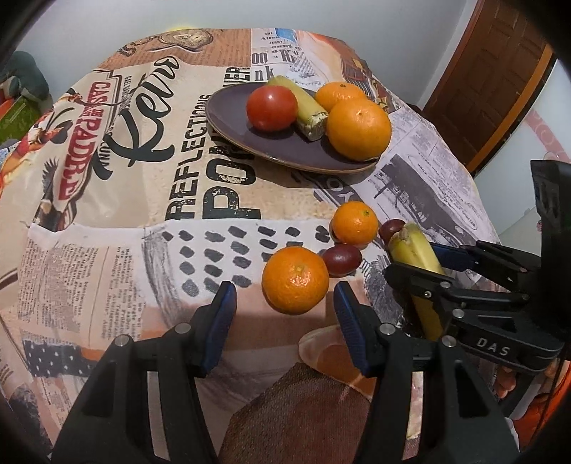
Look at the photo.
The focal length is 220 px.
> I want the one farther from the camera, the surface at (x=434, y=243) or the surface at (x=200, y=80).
surface at (x=200, y=80)
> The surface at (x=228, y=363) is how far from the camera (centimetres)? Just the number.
9.9
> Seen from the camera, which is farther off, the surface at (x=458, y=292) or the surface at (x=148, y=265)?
surface at (x=148, y=265)
